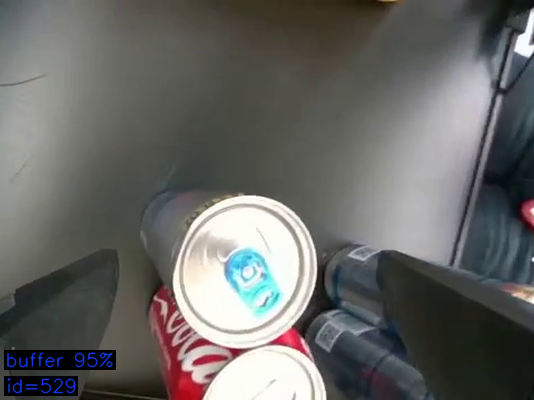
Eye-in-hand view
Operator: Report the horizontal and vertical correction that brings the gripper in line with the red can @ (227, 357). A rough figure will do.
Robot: left by 1 cm and down by 4 cm
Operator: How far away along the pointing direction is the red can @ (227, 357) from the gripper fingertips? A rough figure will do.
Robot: 1 cm
